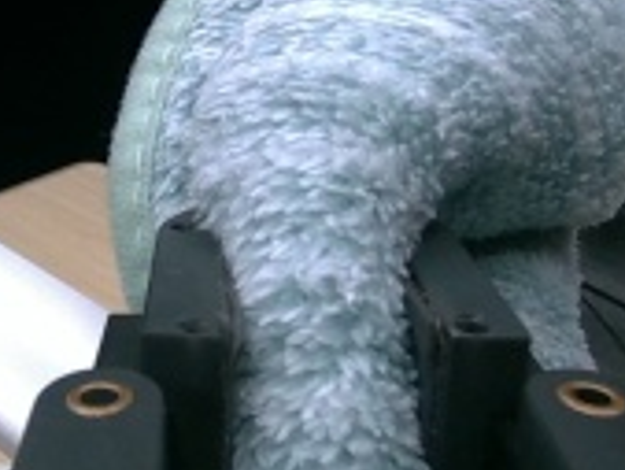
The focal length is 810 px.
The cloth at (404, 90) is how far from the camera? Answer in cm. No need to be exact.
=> 9
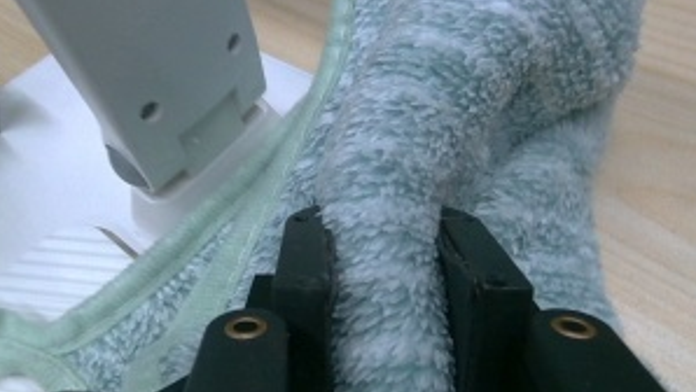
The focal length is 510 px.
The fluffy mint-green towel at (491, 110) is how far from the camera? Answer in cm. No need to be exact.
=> 10
